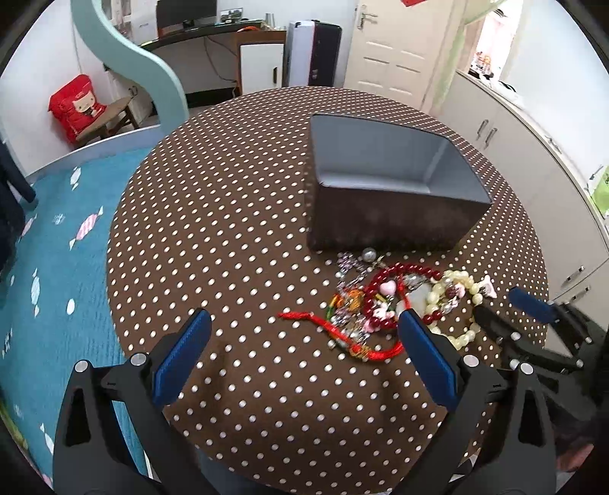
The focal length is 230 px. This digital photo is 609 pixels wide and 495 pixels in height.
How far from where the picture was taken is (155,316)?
137mm

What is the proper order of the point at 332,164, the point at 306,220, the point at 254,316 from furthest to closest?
the point at 332,164 > the point at 306,220 > the point at 254,316

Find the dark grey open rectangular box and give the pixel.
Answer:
(385,183)

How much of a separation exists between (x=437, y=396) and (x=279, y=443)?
10.0 centimetres

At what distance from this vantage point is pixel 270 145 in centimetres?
25.2

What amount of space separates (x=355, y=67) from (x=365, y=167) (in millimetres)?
2016

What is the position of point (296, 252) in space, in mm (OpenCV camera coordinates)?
(-7, 4, 177)

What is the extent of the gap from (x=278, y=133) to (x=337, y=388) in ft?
0.902

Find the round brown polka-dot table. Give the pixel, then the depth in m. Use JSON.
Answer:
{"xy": [236, 198], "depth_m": 0.202}

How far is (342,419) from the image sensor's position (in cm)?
11.5

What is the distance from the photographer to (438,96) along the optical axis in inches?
67.97

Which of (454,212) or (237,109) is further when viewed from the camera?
(237,109)

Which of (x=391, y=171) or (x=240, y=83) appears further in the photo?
(x=240, y=83)

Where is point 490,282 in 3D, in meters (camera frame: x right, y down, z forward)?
(0.176, 0.035, 0.170)

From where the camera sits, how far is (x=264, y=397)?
119 mm

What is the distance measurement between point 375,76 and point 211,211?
7.146 feet

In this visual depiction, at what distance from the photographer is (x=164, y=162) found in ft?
0.740

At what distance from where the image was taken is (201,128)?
0.880 feet

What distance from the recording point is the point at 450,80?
1.542 metres
